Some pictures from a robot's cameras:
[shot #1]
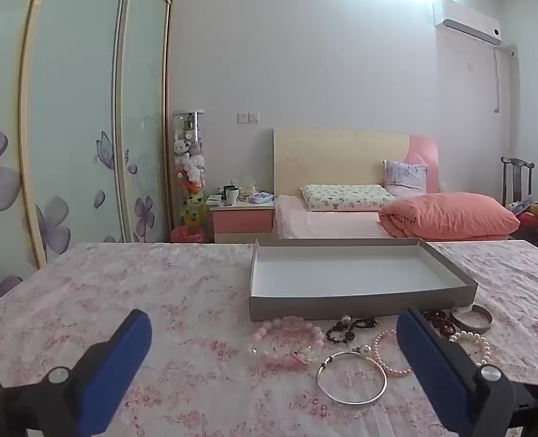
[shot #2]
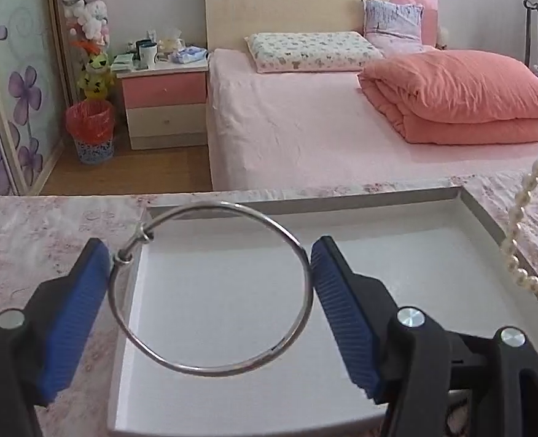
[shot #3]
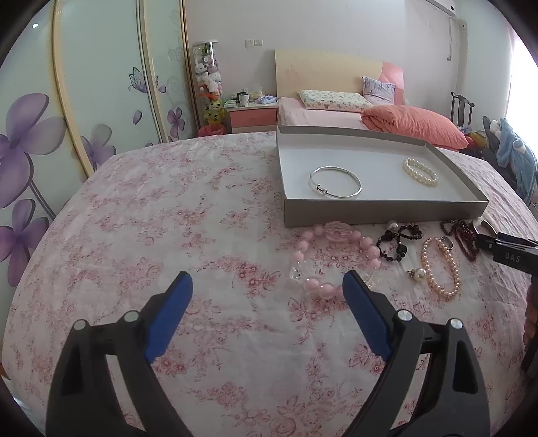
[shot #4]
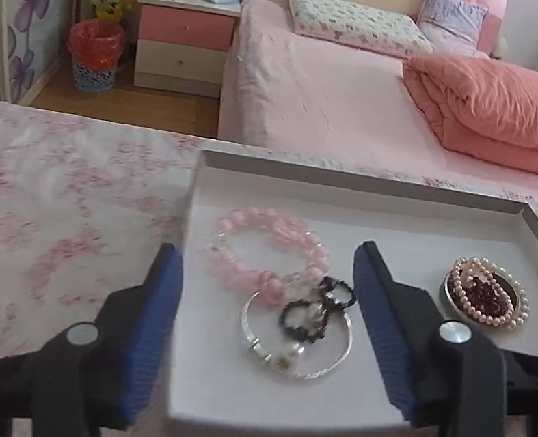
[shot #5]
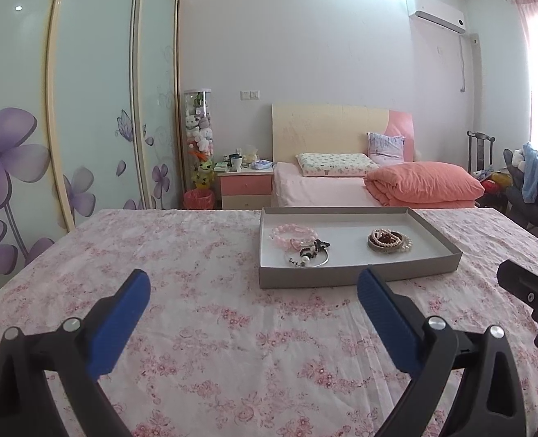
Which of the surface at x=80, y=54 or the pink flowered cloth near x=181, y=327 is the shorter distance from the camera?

The pink flowered cloth near x=181, y=327.

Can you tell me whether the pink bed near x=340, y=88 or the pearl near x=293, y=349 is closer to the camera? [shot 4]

The pearl.

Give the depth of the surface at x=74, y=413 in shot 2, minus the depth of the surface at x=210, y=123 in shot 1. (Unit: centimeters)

-209 centimeters.

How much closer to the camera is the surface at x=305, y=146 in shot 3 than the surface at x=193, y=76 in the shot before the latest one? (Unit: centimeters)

151 centimeters.

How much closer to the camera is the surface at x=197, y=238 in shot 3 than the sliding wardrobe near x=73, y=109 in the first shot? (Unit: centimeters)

83 centimeters.

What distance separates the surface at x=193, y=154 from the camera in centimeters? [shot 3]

Approximately 34 centimeters.

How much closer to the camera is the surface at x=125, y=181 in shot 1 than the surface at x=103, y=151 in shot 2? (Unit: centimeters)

24 centimeters.

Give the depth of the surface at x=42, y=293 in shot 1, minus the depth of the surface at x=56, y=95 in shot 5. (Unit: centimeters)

-26 centimeters.

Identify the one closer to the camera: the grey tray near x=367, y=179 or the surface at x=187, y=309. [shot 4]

The surface at x=187, y=309.

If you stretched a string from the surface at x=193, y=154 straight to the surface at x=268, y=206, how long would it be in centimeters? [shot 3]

Approximately 20 centimeters.

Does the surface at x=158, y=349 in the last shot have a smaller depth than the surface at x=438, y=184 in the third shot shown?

Yep.

